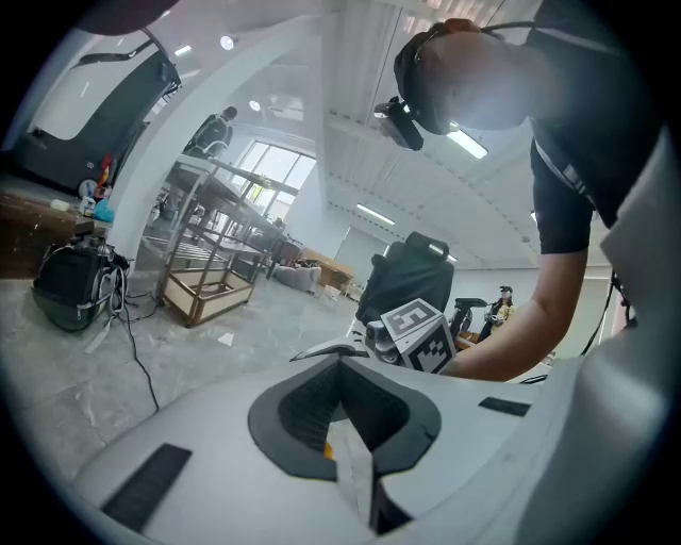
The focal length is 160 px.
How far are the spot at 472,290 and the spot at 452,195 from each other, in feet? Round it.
About 11 ft.
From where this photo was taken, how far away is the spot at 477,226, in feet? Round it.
About 10 ft.
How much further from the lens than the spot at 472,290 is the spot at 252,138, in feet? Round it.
About 2 ft.
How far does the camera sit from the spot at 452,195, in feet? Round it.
About 9 ft.
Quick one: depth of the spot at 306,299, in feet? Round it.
About 8 ft.
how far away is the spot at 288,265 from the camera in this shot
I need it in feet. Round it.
About 10 ft.
